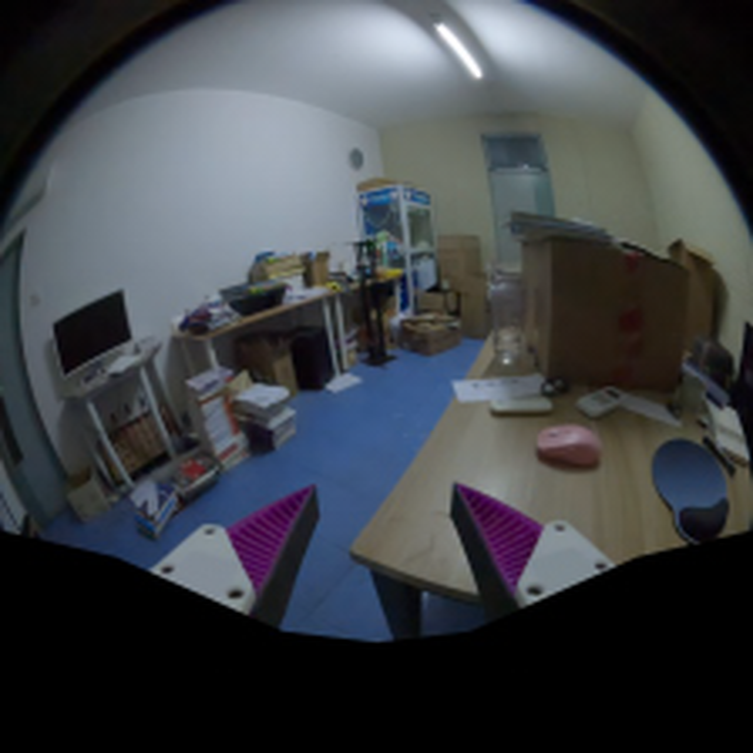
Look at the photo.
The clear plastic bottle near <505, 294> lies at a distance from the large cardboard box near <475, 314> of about 2659 mm.
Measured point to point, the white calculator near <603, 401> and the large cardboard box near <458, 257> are 2929 mm apart.
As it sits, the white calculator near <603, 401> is 19 mm tall.
